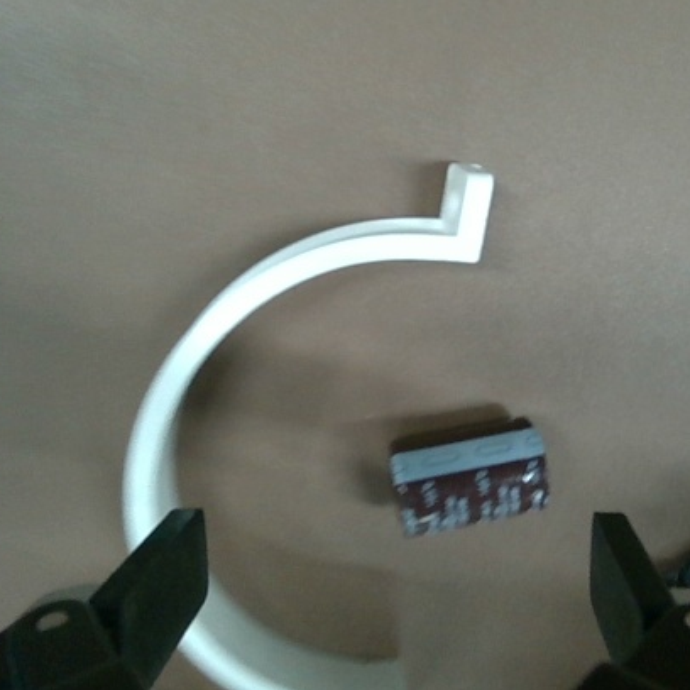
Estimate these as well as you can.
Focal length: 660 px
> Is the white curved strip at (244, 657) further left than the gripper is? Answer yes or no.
yes
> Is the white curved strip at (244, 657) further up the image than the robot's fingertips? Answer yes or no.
No.
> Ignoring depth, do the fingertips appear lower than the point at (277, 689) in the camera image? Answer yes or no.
No.
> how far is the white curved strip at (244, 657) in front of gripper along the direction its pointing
Approx. 3.0 centimeters.
